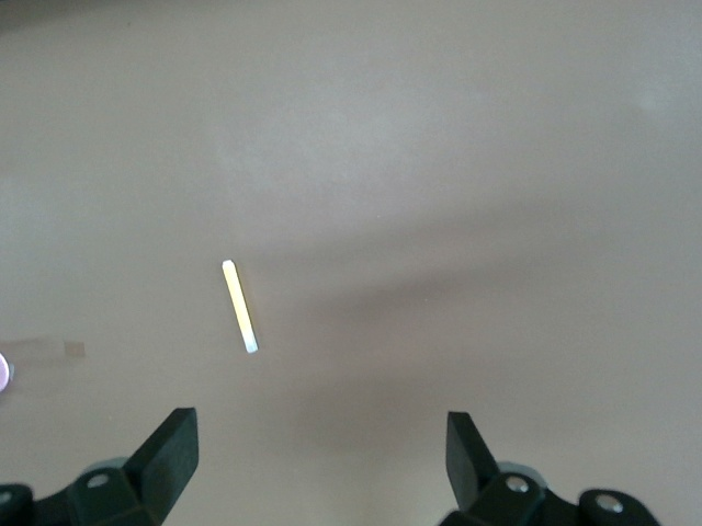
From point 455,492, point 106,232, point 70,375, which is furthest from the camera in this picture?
point 70,375

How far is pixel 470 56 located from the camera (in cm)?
52.6

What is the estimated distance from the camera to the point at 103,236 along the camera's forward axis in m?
0.578

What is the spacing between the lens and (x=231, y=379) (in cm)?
61.3

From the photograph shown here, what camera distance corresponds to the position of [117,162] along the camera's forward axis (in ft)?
1.836

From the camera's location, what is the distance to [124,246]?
580 millimetres

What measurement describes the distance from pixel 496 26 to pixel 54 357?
75.3cm

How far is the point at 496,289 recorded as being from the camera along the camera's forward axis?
580mm

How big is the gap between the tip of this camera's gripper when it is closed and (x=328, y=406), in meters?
0.477

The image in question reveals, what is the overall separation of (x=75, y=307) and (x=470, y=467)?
0.642m

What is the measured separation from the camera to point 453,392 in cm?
60.9

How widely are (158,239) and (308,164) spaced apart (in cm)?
23.0

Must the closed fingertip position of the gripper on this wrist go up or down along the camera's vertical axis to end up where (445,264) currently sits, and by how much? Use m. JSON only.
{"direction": "up", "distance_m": 0.060}

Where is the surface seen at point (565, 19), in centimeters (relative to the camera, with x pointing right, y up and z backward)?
(25.9, 30.1, -51.5)

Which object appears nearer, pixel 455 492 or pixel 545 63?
pixel 455 492

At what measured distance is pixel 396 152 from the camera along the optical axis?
0.550 metres

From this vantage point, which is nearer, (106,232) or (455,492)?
(455,492)

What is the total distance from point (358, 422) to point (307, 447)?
86 millimetres

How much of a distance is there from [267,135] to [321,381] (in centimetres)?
34.9

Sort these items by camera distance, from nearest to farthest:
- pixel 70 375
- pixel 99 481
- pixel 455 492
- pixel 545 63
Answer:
pixel 99 481 → pixel 455 492 → pixel 545 63 → pixel 70 375

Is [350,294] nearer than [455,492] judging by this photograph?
No

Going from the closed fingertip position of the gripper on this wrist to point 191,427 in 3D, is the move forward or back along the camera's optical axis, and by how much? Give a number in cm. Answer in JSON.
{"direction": "back", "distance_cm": 2.1}

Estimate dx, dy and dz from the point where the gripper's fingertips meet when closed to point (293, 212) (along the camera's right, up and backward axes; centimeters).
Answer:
(-7.0, 13.0, -40.4)

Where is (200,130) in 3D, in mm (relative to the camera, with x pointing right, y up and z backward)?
(-200, 174, -550)

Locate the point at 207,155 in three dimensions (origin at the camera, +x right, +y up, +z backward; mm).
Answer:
(-192, 144, -555)

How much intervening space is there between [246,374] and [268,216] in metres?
0.230

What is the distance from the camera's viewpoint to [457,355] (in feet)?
1.964
